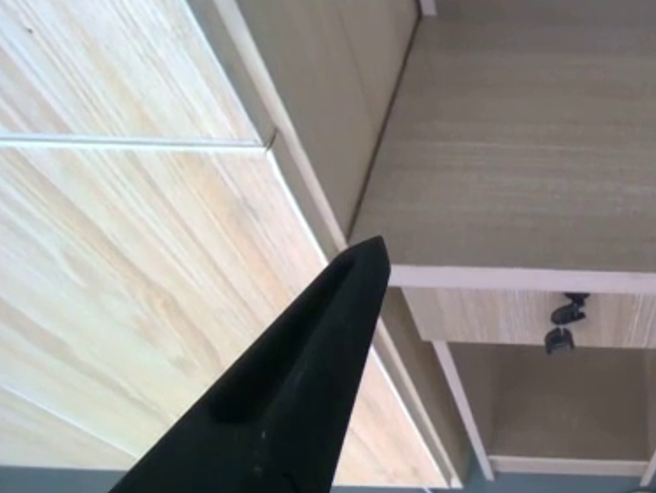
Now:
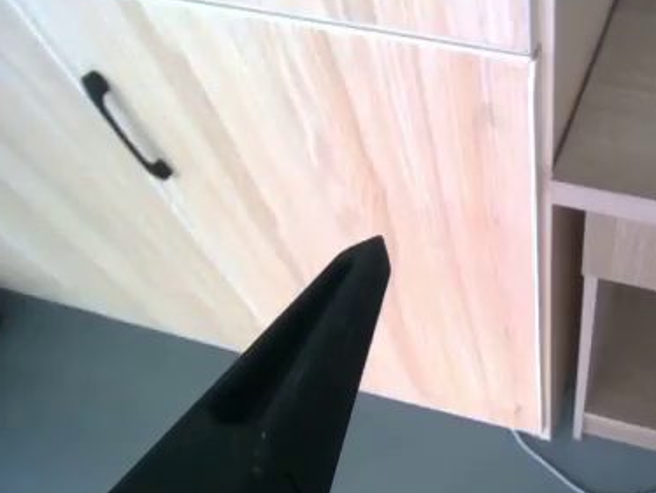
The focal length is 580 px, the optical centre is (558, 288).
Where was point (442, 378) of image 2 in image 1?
hidden
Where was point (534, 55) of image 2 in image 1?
[269, 143]
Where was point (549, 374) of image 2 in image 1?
[433, 433]
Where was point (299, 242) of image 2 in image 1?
[100, 358]
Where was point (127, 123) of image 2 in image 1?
out of view
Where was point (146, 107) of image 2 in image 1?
out of view
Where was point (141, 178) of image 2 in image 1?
out of view
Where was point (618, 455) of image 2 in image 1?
[535, 487]
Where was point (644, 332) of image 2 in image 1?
[538, 357]
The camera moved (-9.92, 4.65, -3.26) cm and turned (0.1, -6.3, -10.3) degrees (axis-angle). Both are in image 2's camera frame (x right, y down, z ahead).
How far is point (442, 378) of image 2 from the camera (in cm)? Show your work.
Same point in image 1: hidden, so can't triangulate
Estimated depth ≈ 87.4 cm
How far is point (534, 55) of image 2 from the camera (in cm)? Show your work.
Same point in image 1: (269, 143)
Lens distortion: small
With the camera's turn undone = (269, 143) rotated by (-0.1, 6.3, 10.3) degrees = (373, 109)
Shift in x = 373 - 534 = -161 px
Pixels from centre = 373 - 558 = -185 px
Depth = (focal length · move right - pixels from centre · move ahead) / shift = (580 · (-9.92) - (-185) · (-3.26)) / (-161) = (-5753.6 - 603.1) / (-161) = -6356.7 / (-161) = 39.5 cm
